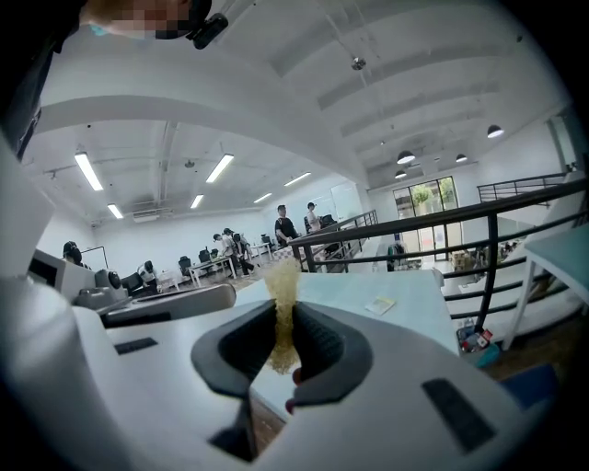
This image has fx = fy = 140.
**So how far is the yellowish sponge near 282,299 from point 226,178? Answer in a sentence.**
Point 226,178 lies at a distance from the yellowish sponge near 282,299 of about 5.15 meters.

**Looking at this photo, is the yellowish sponge near 282,299 or point 213,138 farther from where the picture was taken? Answer in a sentence.**
Of the yellowish sponge near 282,299 and point 213,138, the more remote from the camera is point 213,138.

**What's the distance between point 328,155 and point 407,274? Tell me briefly.**
Straight-line distance, point 328,155 to point 407,274: 2.40 meters.

**Along the viewing direction, how far away is point 390,141? Answer in a sentence.**
From the viewpoint of this photo, point 390,141 is 3.66 meters away.

**Along the viewing direction, how far away is point 179,142? Answer in a sentence.**
In camera coordinates, point 179,142 has a depth of 2.19 meters.

**camera to point 328,155 distance pls
Answer in a sentence.**
In camera coordinates, point 328,155 has a depth of 2.30 meters.

**Given 2.1 meters, is point 217,204 nearer the camera than that? Answer yes or no.**
no

**Looking from the camera, how much further away is point 226,178 than point 407,274? Answer in a sentence.**
With point 407,274 set to zero depth, point 226,178 sits at 3.80 meters.

